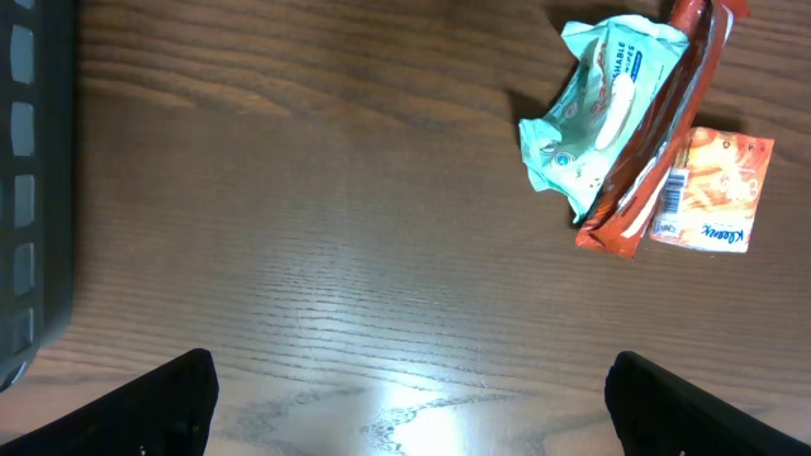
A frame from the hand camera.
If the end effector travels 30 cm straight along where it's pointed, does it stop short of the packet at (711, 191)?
No.

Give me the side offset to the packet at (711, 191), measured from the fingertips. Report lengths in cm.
Close to 18.7 cm right.

